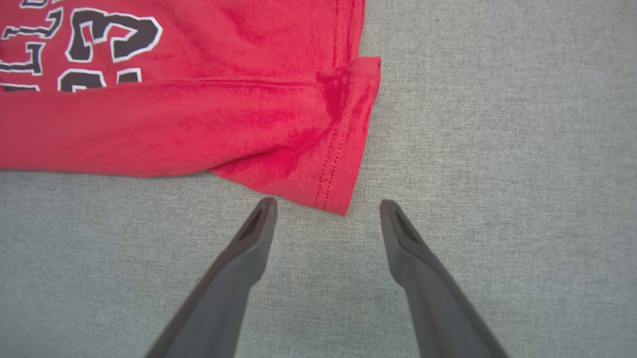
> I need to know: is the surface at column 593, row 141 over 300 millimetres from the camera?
No
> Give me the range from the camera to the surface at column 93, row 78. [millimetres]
The surface at column 93, row 78 sits about 179 millimetres away.
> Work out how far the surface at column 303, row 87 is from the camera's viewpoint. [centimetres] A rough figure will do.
Depth: 16 centimetres.
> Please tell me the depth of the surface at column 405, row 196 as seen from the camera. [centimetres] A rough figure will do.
Approximately 15 centimetres.
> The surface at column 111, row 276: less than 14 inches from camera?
Yes
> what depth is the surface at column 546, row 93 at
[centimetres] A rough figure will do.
Close to 15 centimetres.
